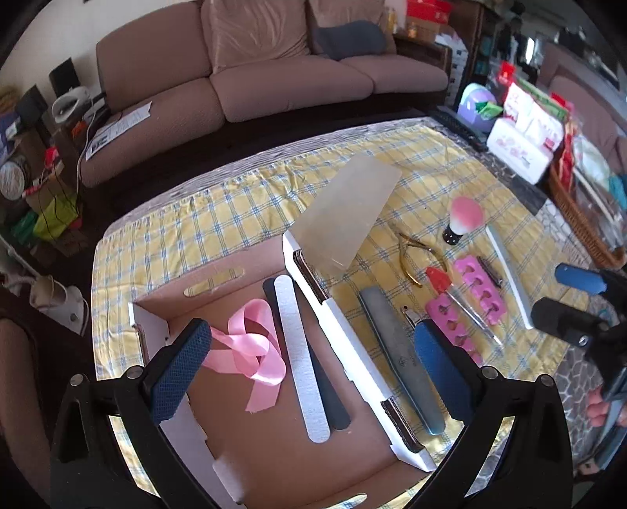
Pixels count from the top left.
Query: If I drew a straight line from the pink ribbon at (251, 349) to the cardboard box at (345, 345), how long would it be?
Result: 9.2 cm
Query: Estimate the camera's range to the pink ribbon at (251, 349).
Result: 21.1 cm
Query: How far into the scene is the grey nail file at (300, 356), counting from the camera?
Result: 21.2 cm
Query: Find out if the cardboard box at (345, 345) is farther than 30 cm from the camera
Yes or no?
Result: No
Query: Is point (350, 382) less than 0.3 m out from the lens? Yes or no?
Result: Yes
